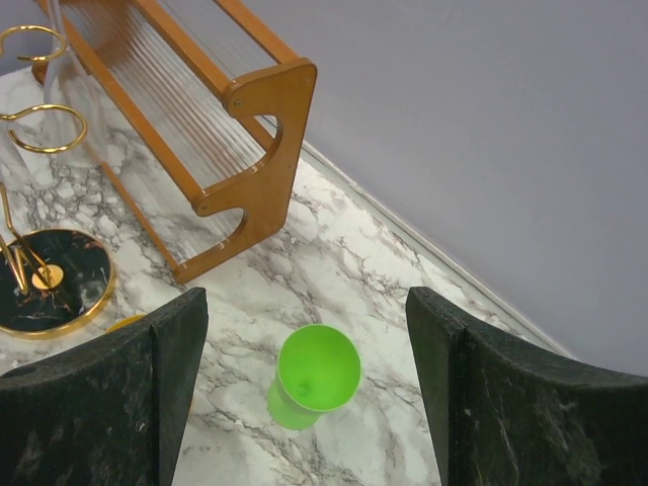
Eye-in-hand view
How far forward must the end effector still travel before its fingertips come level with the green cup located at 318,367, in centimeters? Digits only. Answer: 10.2
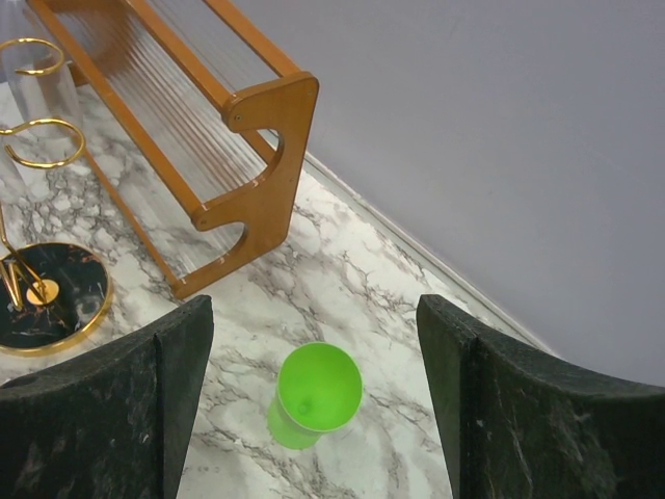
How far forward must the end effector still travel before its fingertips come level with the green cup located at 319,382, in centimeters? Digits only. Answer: 9.7
